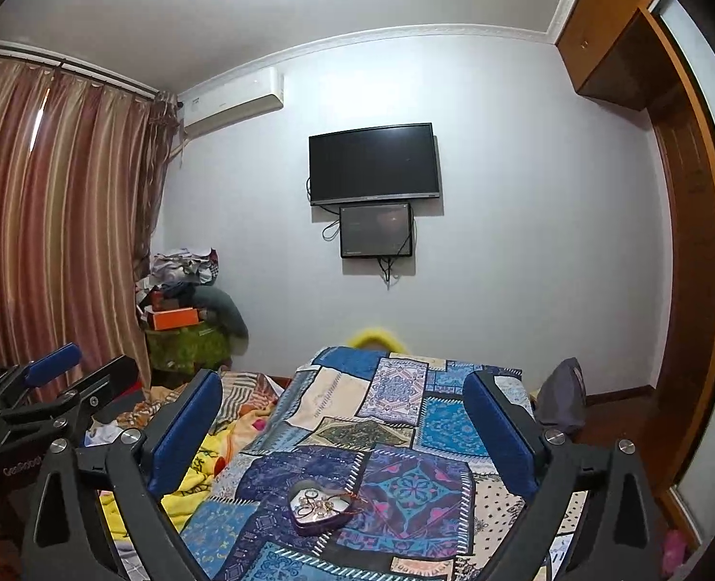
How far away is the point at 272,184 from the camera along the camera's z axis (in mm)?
1785

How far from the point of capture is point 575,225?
53.87 inches

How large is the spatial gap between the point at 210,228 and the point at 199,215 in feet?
0.524

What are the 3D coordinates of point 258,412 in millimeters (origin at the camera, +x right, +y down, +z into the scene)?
(-314, 392, 853)

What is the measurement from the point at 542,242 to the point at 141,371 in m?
2.624

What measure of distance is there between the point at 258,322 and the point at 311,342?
398mm

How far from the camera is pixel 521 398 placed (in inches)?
30.76

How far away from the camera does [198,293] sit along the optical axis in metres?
1.645

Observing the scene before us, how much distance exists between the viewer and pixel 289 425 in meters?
0.664

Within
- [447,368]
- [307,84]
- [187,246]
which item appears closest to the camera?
[447,368]

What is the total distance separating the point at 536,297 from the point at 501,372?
828mm

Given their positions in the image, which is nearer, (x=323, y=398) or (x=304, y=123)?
(x=323, y=398)

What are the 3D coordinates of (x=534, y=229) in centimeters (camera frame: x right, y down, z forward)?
(100.7, -34.4, 144.0)

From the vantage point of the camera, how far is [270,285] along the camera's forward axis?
186.0 centimetres

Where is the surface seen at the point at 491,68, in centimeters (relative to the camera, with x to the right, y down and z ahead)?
(88.8, -141.4, 135.6)

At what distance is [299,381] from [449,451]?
0.509 meters

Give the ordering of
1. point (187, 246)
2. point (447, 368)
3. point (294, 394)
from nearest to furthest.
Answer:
point (294, 394), point (447, 368), point (187, 246)

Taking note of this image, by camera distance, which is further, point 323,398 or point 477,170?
point 477,170

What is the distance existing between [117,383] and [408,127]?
173.3 cm

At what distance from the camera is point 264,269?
1.858 m

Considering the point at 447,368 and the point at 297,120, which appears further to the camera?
the point at 297,120

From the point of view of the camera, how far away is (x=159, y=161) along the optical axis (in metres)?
1.833

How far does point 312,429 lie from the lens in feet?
2.191
